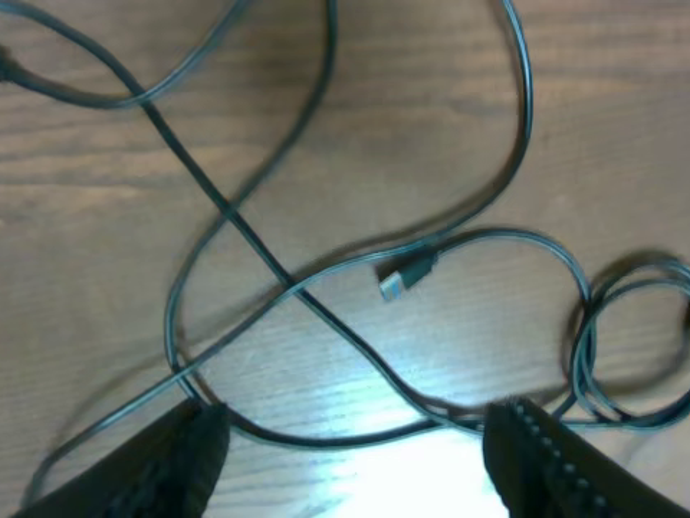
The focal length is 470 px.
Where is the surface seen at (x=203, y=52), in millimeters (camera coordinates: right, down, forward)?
(-73, -106, 241)

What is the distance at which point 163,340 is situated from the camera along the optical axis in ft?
0.81

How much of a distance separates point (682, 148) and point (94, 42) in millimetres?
319

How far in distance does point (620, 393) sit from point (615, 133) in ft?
0.48

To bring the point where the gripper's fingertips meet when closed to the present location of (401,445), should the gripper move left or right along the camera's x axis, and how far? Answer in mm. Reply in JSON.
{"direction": "right", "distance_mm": 30}

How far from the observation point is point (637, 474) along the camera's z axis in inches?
10.29

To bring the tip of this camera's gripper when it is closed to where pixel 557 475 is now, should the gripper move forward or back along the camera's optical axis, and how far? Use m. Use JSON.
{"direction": "back", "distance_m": 0.025}

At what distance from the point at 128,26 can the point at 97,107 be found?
0.145 ft

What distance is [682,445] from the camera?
10.28 inches

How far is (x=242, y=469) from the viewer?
25.3cm

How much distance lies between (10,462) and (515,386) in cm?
27.3

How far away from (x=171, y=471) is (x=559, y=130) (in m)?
0.25

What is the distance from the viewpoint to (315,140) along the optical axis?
0.805 feet

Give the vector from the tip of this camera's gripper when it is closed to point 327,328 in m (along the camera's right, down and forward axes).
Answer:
(-0.011, 0.003, 0.155)

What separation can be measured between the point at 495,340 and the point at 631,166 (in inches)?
4.81

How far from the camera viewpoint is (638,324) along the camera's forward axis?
25.6cm

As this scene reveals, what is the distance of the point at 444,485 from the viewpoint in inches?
10.14

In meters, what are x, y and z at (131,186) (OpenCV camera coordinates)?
(-0.110, -0.037, 0.243)

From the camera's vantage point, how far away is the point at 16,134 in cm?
24.0

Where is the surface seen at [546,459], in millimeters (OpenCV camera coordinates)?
(33, 32, 74)

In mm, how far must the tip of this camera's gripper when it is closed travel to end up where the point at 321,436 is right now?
171

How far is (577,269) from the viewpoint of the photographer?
0.827ft
